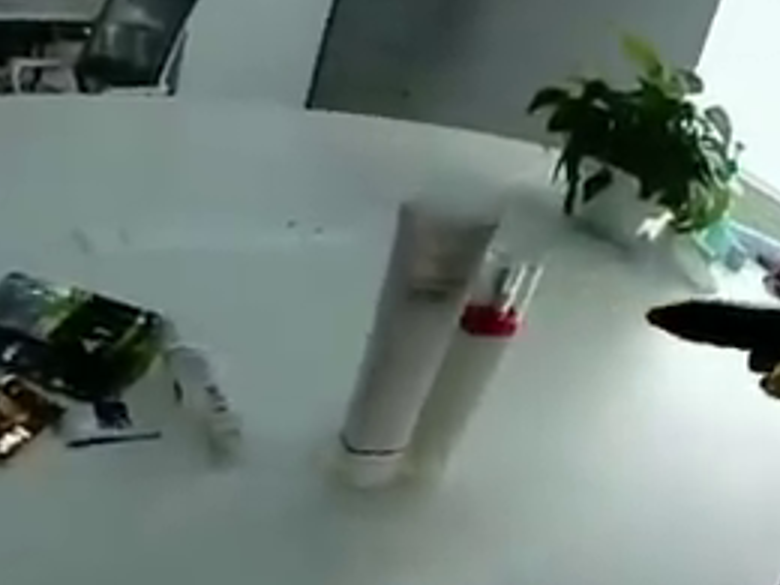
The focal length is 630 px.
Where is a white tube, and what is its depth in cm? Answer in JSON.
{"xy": [439, 247], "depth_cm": 31.0}
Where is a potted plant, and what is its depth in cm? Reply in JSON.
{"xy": [646, 136], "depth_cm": 93.9}
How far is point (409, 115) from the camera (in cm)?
340.9
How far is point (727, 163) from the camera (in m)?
1.00
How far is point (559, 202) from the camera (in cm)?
117.6
